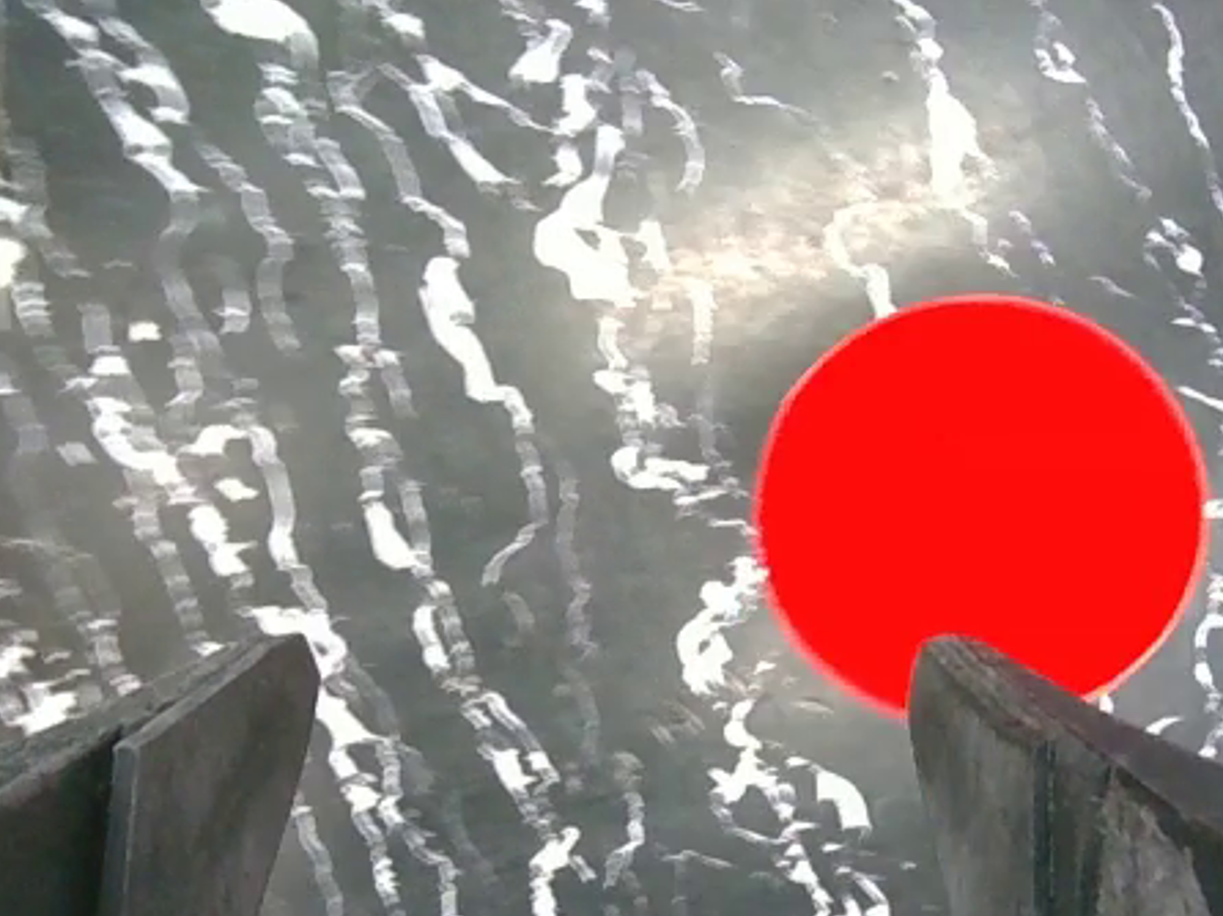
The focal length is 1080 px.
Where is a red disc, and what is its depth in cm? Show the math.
Position in the image: (980, 495)
Opposite edges: (752, 517), (1206, 484)
Span in the image = √((1206 − 752)² + (517 − 484)²) = 455 px
Physical span ≈ 8.4 cm
Distance from the camera = focal length × physical span ÷ span in the image = 1080 × 8.4 ÷ 455 = 19.9 cm
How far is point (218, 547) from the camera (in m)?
0.421
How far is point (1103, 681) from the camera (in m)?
0.207
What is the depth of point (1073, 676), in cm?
20.9
